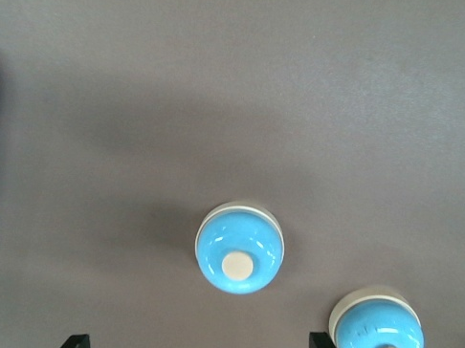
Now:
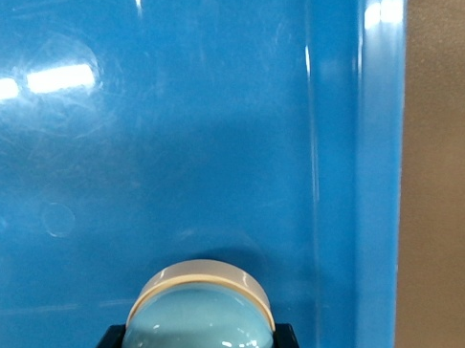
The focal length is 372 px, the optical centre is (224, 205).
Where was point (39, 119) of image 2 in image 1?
out of view
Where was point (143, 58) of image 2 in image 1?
out of view
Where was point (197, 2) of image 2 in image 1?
out of view
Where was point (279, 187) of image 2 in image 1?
out of view
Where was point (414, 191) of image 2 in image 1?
out of view
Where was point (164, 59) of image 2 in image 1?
out of view
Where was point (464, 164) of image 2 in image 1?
[10, 206]
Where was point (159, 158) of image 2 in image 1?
out of view
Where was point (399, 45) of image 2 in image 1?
out of view
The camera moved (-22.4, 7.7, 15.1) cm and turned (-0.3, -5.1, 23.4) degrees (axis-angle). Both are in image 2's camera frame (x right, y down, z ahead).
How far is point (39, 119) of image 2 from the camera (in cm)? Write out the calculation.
In image 1: out of view, so can't triangulate
Depth ≈ 15.2 cm
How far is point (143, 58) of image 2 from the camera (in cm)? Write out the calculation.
In image 1: out of view, so can't triangulate
Depth ≈ 14.2 cm
